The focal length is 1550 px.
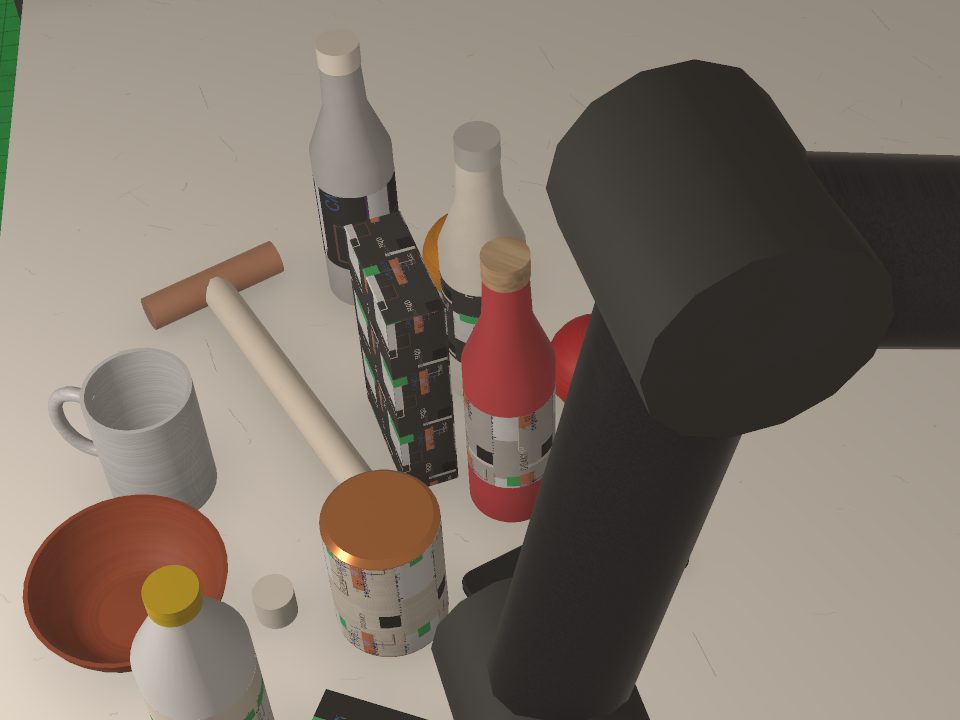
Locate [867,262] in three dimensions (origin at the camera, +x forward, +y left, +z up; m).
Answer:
(0.536, -0.134, 0.034)

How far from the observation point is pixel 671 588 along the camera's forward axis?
708mm

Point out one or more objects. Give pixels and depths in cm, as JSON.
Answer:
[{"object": "bottle", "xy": [507, 388], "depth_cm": 95.7}, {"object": "bowl", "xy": [111, 572], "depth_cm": 103.9}]

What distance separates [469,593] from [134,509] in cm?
23.2

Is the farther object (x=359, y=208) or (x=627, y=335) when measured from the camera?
(x=359, y=208)

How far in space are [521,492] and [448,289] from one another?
0.483ft

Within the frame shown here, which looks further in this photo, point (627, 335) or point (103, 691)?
point (103, 691)

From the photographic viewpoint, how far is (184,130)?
1.346 meters

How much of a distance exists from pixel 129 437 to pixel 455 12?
616mm

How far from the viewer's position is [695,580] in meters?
1.028

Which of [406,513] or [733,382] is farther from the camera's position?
[406,513]

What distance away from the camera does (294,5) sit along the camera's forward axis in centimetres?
145.9

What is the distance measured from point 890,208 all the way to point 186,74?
0.954 m

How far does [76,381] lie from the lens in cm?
116.1

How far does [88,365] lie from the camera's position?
3.842ft

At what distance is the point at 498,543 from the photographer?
105.2 centimetres

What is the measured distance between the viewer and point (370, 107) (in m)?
1.091

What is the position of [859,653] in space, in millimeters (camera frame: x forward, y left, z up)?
(988, -243, -188)
